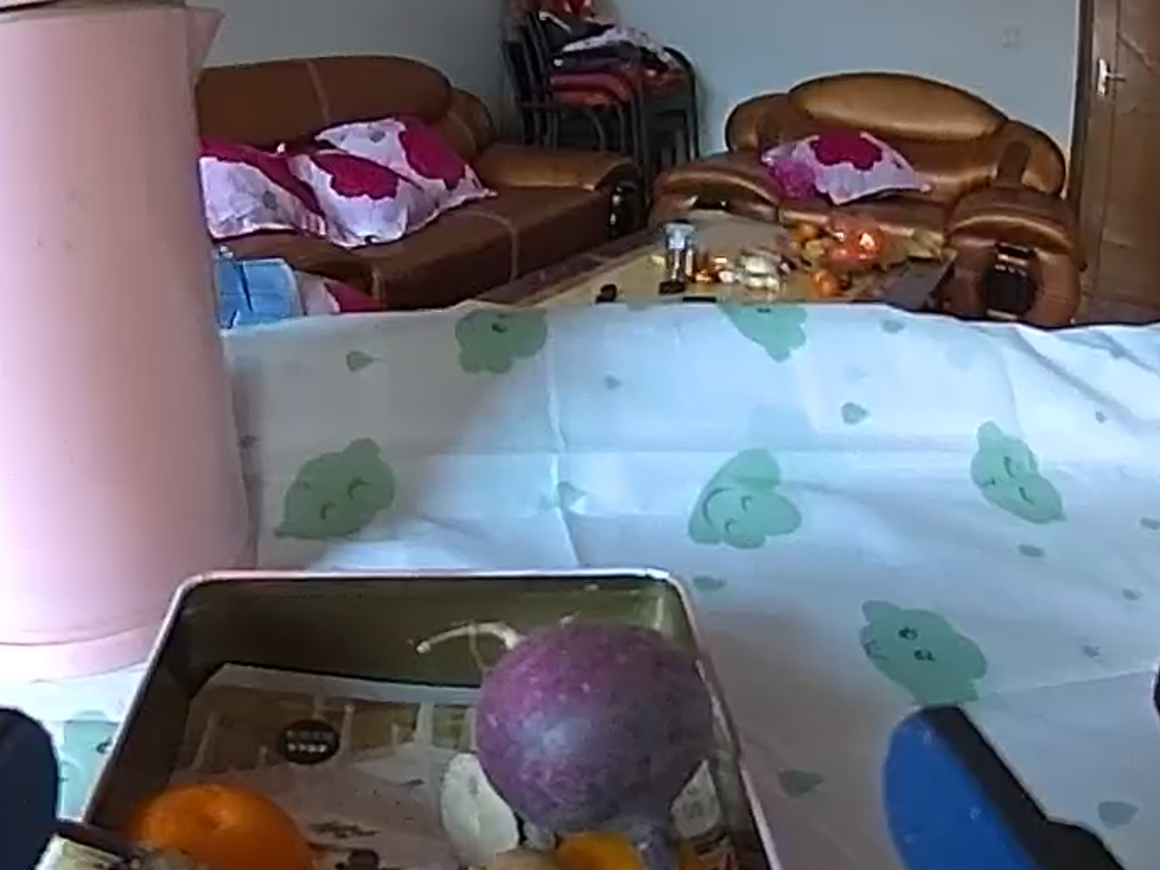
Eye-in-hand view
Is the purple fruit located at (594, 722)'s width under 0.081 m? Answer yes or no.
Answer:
yes
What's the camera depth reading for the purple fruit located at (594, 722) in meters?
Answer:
0.20 m
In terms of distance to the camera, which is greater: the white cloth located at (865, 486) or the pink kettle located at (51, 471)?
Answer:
the white cloth
